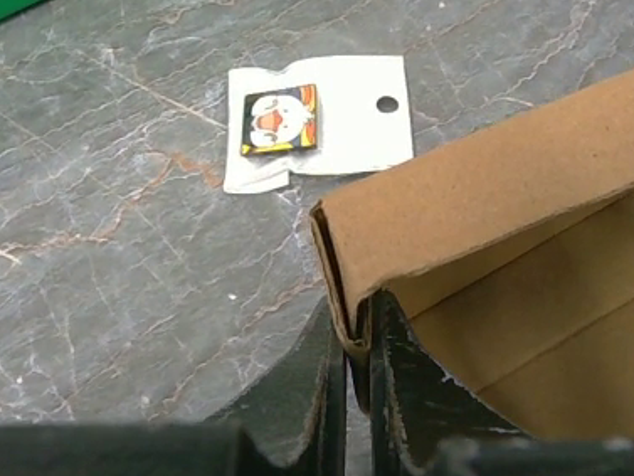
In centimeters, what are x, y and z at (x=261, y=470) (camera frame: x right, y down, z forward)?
(-0.4, 1.8, 5.1)

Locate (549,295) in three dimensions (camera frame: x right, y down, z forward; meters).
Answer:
(0.067, 0.017, 0.186)

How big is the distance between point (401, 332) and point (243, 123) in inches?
5.12

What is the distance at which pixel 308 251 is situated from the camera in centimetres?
21.2

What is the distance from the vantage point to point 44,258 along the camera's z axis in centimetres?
22.6

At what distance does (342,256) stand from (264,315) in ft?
0.32

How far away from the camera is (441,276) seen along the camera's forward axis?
186mm

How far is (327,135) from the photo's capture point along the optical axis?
0.22 meters

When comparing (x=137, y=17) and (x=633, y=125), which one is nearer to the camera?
(x=633, y=125)

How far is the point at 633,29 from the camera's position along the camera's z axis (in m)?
0.23

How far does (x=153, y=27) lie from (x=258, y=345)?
0.466 ft

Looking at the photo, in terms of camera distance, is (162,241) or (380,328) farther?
(162,241)

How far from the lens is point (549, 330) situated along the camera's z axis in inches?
7.19

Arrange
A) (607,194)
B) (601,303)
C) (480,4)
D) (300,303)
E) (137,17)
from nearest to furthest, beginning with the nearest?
(607,194)
(601,303)
(300,303)
(480,4)
(137,17)

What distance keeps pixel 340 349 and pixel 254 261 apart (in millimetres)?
98

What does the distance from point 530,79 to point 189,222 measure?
12.9 cm

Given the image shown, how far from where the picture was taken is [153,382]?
201mm

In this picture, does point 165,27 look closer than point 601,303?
No

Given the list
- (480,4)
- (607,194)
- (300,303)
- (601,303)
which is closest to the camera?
(607,194)

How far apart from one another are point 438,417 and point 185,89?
0.20 metres

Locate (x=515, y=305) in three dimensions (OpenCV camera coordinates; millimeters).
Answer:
(57, 19, 187)

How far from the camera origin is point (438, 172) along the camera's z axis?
0.379ft

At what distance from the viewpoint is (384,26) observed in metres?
0.25
